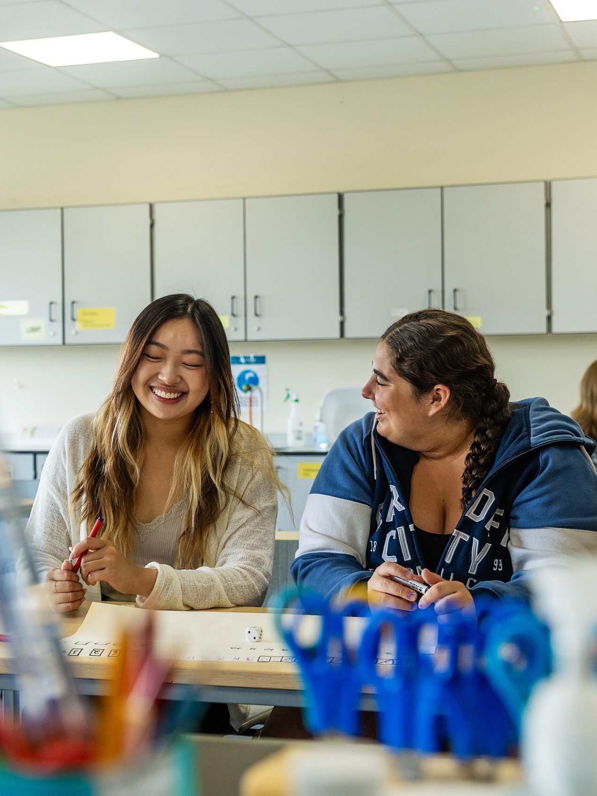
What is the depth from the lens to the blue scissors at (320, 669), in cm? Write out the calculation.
Opposite edges: (321, 593), (312, 732)
True size across the line of sight ≈ 10.0 cm
Size in pixels = √((321 - 312)² + (732 - 593)²) = 139 px
Focal length ≈ 1080 px
Distance = focal length × true size / size in pixels = 1080 × 10.0 / 139 = 77.7 cm
